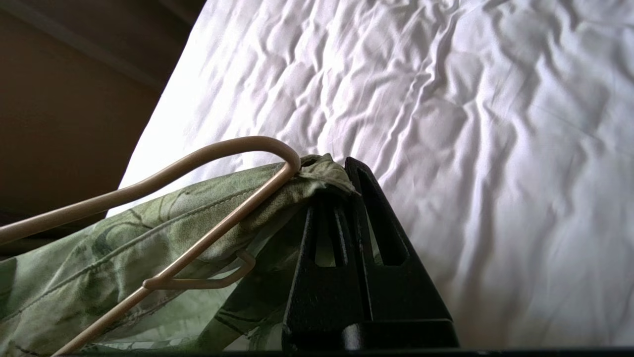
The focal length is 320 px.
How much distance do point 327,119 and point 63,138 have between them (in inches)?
48.75

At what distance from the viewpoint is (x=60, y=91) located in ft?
3.814

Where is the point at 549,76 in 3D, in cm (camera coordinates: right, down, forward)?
(24.7, -11.0, 33.7)

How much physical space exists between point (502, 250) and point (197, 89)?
591 millimetres

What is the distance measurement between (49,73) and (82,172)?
1.255ft

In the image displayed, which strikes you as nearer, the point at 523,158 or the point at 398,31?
the point at 523,158

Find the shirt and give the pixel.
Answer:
(124, 233)

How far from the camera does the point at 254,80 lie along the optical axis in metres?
0.570

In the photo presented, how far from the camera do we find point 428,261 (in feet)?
1.165

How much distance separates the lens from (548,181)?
31.6cm

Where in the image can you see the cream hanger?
[223, 148]

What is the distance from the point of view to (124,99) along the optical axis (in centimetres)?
132.0

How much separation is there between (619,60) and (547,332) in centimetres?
27.2

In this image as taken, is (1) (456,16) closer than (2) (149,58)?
Yes

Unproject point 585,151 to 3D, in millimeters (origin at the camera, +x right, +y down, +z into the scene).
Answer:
(260, -27, 305)

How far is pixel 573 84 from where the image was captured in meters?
0.323

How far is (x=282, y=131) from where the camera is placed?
0.512m

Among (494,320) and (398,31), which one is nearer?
(494,320)

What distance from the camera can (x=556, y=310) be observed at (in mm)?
288
